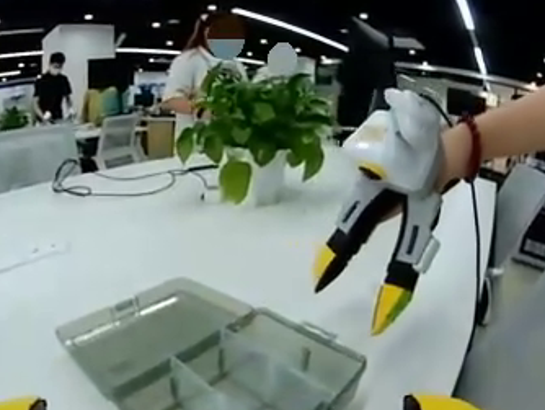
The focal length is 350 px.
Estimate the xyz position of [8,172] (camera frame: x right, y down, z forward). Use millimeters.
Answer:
(-864, -141, 901)

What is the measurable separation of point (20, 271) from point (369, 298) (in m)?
0.500

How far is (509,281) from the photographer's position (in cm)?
210.0

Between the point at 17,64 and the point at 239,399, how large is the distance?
6.742m

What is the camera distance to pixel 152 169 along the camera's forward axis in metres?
1.119

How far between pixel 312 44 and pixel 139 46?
2971 millimetres

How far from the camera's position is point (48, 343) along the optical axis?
275 mm

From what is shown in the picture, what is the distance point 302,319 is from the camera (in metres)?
0.370

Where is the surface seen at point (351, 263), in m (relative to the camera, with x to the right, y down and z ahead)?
(0.123, 0.087, 0.517)

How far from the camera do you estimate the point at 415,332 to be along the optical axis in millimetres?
353

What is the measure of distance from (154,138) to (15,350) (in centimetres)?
432.8

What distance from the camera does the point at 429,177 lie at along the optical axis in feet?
0.866

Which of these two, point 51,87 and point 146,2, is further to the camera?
point 146,2

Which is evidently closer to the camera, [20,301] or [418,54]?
[20,301]

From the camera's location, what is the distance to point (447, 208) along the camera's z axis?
899 mm

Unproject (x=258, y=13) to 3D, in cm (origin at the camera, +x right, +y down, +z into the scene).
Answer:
(-11.8, -311.8, 499.9)

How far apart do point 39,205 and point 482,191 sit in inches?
60.19

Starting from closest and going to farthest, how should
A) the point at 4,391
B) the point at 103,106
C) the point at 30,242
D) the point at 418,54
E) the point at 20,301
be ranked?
1. the point at 4,391
2. the point at 20,301
3. the point at 30,242
4. the point at 103,106
5. the point at 418,54

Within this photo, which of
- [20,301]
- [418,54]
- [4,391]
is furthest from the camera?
[418,54]

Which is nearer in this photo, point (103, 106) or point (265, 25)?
point (103, 106)

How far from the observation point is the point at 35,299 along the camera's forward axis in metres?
0.344

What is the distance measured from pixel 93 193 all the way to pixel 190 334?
2.205 feet

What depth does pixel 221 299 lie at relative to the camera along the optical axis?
0.338m
